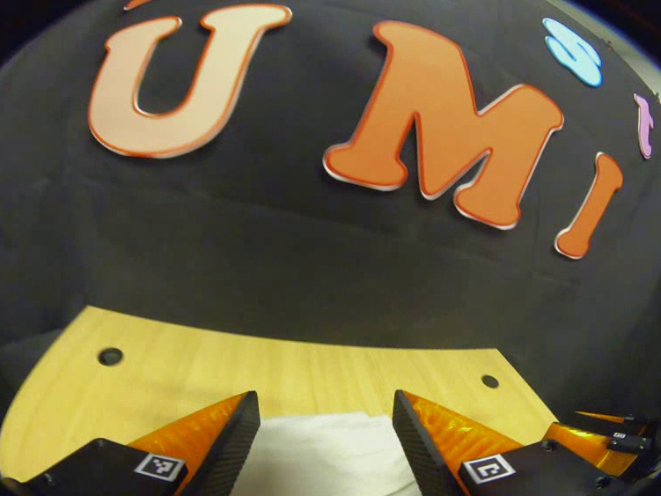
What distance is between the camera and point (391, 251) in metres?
0.440

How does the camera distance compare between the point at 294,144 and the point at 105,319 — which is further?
the point at 105,319

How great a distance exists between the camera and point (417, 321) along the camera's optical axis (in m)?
0.556

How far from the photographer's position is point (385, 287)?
48.2 centimetres

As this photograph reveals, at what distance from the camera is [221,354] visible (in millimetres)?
525

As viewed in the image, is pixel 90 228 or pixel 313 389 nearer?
pixel 90 228

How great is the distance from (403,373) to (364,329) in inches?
7.53

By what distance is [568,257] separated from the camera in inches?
18.09

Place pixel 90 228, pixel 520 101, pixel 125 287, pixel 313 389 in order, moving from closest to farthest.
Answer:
pixel 520 101 → pixel 90 228 → pixel 125 287 → pixel 313 389

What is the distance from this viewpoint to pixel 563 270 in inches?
18.95

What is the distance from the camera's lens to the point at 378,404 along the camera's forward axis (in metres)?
0.511

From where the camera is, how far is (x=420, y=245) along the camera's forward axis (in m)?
0.446

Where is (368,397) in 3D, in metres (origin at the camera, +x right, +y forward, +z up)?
(0.084, 0.523, -0.363)

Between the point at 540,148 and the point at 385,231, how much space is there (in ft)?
0.990

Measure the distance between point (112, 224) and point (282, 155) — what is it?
0.305m

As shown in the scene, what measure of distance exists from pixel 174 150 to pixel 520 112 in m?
0.479

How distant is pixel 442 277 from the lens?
0.495 meters

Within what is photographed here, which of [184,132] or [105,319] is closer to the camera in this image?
[184,132]

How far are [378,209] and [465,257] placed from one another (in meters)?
0.210

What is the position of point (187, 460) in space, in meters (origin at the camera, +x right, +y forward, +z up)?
(-0.051, 0.062, -0.083)

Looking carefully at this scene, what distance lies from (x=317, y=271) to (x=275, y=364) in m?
0.280

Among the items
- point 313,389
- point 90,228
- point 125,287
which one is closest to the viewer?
point 90,228

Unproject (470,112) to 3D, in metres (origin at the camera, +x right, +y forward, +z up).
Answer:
(0.189, 0.312, 0.218)
